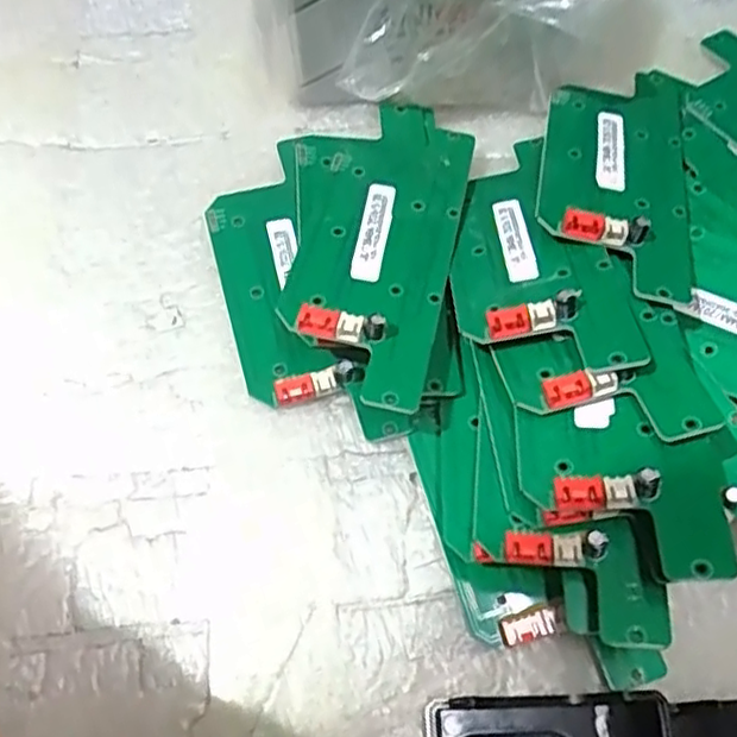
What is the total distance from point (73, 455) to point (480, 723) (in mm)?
161

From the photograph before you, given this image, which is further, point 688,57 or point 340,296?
point 688,57

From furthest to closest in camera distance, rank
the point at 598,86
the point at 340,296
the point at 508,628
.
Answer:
the point at 598,86 → the point at 340,296 → the point at 508,628

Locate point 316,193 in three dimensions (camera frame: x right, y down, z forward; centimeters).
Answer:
(-2.0, -6.9, 29.9)

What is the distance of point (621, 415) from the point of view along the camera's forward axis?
23.6cm

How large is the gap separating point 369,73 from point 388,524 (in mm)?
188

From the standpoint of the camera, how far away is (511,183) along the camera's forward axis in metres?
0.311

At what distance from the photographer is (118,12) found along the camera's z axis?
0.368 m

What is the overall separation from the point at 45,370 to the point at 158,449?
53 mm

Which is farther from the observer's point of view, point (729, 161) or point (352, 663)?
point (729, 161)

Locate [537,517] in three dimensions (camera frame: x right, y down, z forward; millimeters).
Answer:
(51, 45, 229)

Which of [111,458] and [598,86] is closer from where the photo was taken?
[111,458]

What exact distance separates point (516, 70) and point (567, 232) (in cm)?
9.7

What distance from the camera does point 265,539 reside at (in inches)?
10.18

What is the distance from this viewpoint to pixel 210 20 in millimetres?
373

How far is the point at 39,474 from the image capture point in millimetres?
262

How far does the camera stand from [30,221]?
30.6 centimetres

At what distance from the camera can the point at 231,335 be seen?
0.952 ft

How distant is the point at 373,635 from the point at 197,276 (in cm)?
15.0

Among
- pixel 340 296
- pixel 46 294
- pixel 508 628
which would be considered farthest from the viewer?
pixel 46 294

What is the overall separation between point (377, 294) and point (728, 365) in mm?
125

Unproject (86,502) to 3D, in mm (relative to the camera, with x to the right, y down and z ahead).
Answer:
(-97, 46, 263)

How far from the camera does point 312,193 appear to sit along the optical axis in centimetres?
29.9
